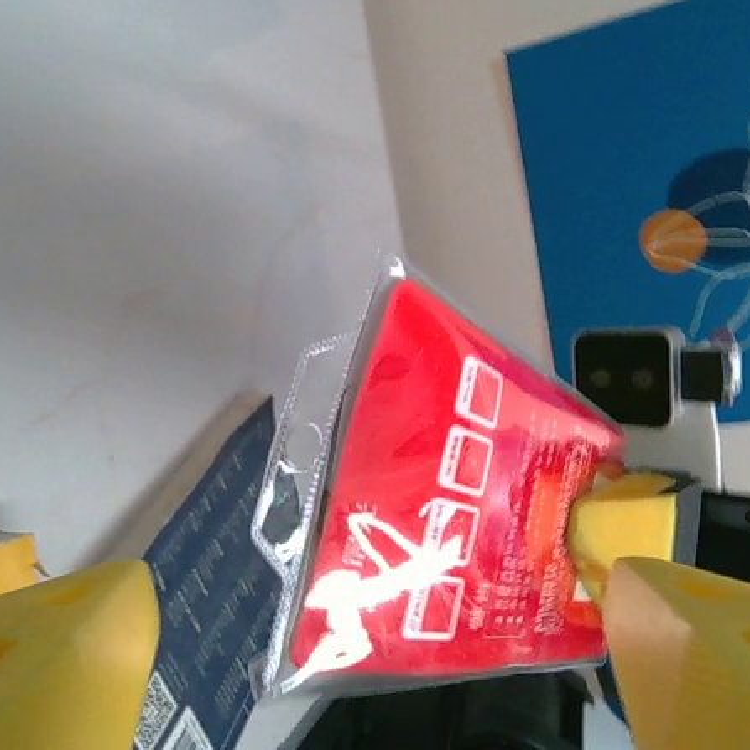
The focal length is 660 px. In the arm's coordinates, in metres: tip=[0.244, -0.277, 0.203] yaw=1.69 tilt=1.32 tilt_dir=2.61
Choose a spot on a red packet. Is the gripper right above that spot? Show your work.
Red packet: pixel (438, 572)
Going straight down, the gripper lands: left of the picture
Error right in the picture: about 0.055 m
Error up in the picture: about 0.007 m
Picture right, in the arm's axes = (cos(yaw), sin(yaw)) = (cos(1.69), sin(1.69)) = (-0.119, 0.993)
Picture up, in the arm's axes = (-sin(yaw), cos(yaw)) = (-0.993, -0.119)
Move = error right * picture right + error up * picture up = 0.055 * (-0.119, 0.993) + 0.007 * (-0.993, -0.119) = (-0.013, 0.054) m
New position = tip + move = (0.244, -0.277) + (-0.013, 0.054) = (0.231, -0.223) m
Distance to move = sqrt((-0.013)^2 + 0.054^2) = 0.056 m
Lined up (within 0.02 m)? 0.056 >= 0.02, so no
